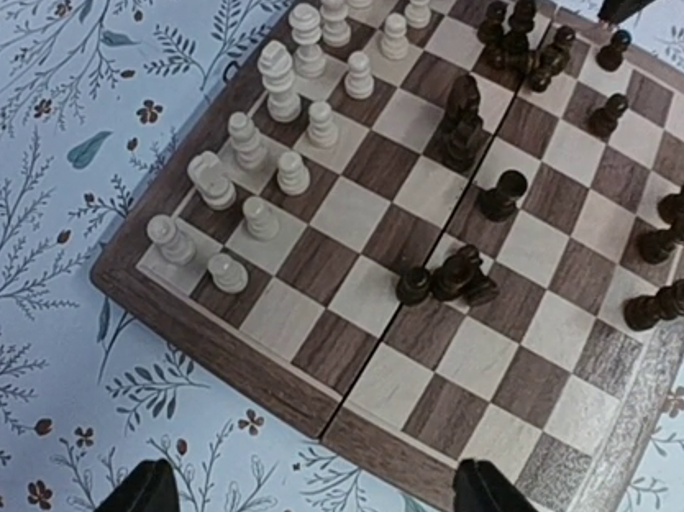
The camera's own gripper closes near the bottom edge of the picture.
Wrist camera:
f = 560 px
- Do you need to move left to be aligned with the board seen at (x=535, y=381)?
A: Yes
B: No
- B
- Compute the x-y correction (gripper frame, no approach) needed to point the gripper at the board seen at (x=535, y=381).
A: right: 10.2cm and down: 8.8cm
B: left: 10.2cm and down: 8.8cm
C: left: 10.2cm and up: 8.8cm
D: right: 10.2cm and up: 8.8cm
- A
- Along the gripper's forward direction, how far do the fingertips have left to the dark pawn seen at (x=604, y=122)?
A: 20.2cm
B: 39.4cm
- A
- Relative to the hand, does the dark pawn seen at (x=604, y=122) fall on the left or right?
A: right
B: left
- A
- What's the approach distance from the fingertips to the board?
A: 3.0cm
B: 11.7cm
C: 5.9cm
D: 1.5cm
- B
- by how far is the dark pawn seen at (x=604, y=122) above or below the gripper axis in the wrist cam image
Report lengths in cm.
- up: 1.1cm
